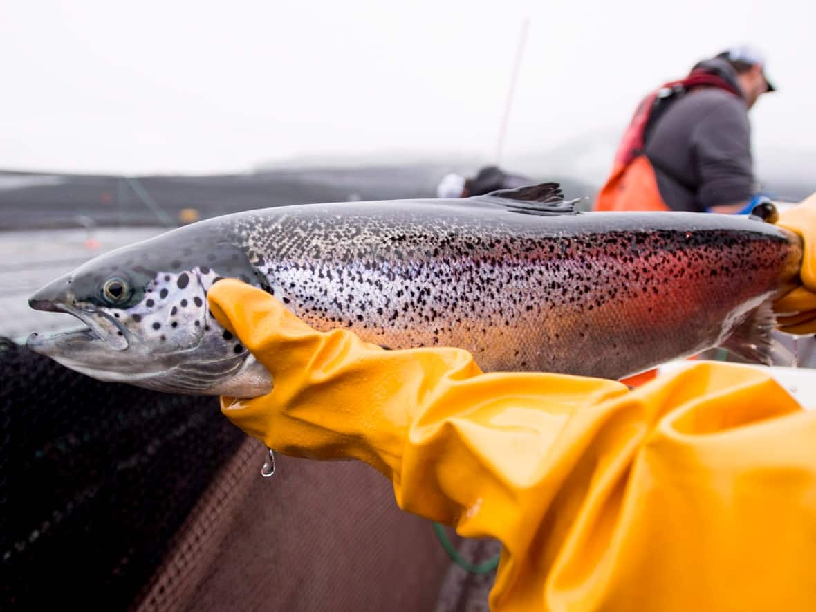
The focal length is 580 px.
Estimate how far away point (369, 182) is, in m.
3.827
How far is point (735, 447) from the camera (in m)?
0.610
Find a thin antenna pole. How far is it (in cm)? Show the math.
Pixel: (512, 89)
Edge pixels: (497, 164), (526, 17)
Size in the image = sqrt((526 - 497)^2 + (164 - 17)^2) = 150 px
True size ≈ 100.0 cm
Distance from the camera = focal length * true size / size in the image = 580 * 100.0 / 150 = 386.7 cm
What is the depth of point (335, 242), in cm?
96.7
